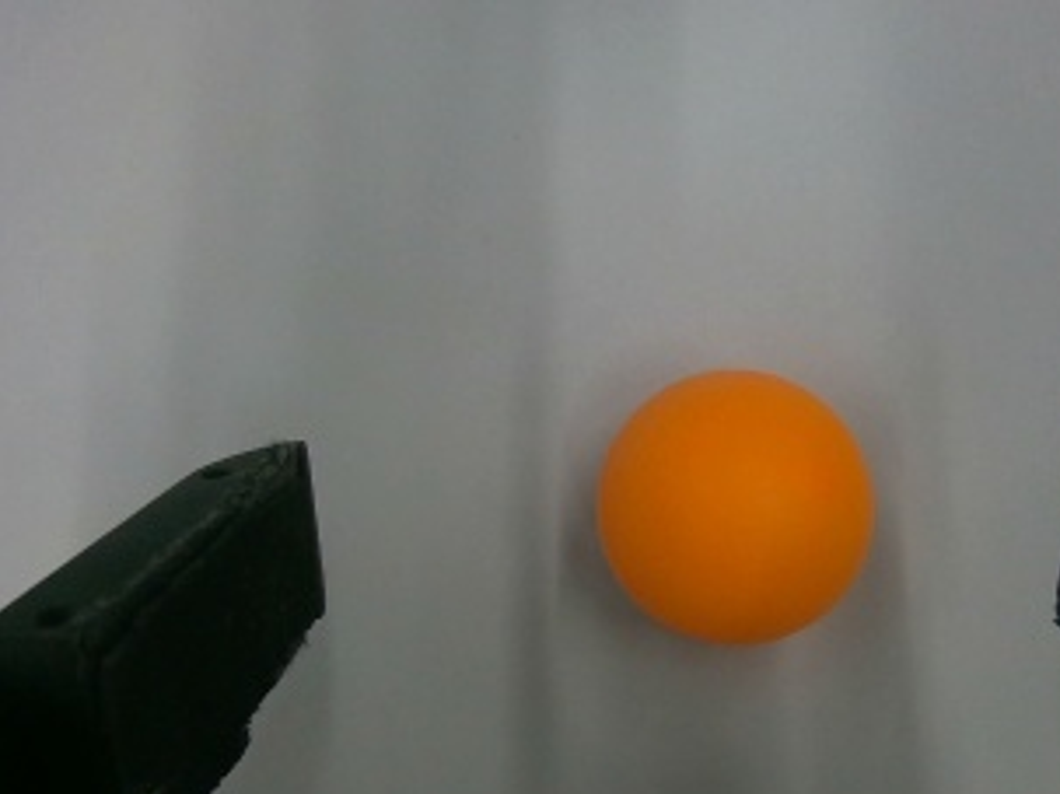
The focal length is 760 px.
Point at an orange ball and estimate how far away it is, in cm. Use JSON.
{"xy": [732, 491], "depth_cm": 10.2}
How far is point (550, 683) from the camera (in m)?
0.135
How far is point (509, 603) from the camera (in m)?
0.138
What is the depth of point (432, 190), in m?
0.148
